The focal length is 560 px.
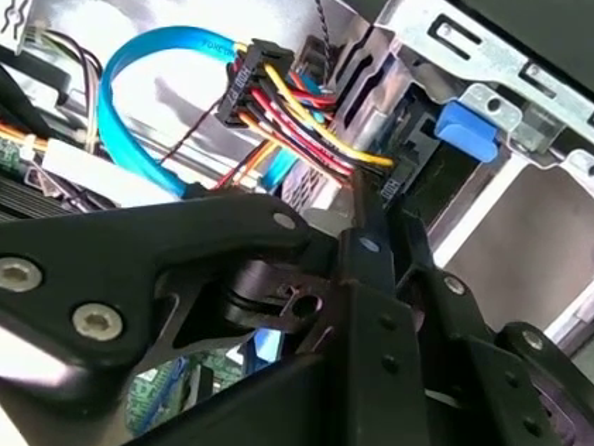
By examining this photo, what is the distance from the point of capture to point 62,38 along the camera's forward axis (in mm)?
247

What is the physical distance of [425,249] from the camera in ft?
0.454

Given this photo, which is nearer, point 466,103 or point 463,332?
point 463,332

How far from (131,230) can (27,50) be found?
24.3 centimetres

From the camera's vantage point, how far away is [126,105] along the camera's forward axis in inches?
11.98

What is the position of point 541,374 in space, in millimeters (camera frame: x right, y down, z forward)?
(48, 30, 106)

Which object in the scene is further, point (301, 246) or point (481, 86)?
point (481, 86)

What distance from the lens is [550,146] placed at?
146 millimetres

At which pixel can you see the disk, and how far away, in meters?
(463, 126), 0.140 meters

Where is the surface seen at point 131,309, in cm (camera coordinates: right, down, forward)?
(-2.2, 1.2, 7.5)

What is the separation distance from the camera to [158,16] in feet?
0.925

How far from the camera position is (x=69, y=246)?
0.081m

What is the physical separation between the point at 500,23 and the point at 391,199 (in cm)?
5.5

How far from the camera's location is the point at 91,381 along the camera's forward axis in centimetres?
6.7

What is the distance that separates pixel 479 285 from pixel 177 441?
8.26 inches

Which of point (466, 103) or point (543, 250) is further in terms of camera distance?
point (543, 250)

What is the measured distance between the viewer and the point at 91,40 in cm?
28.8

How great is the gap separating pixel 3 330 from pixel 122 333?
0.013m
